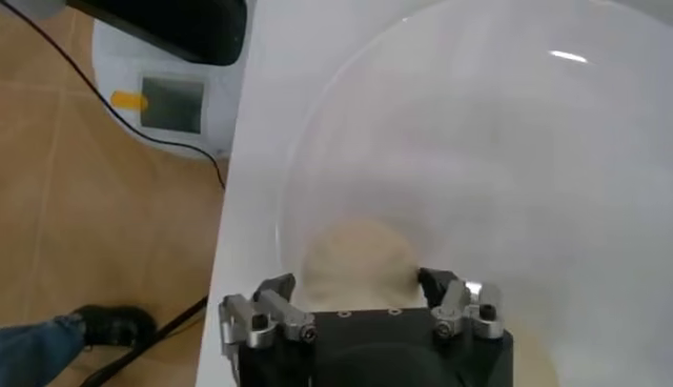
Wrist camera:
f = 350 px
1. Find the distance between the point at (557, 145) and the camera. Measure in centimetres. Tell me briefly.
Around 23.8 centimeters.
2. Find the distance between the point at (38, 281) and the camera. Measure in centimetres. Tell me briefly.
Around 109.6 centimeters.
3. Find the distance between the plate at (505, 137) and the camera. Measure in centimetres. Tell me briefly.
Around 24.2 centimeters.
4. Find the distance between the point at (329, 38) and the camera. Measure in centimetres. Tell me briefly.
Around 26.5 centimeters.
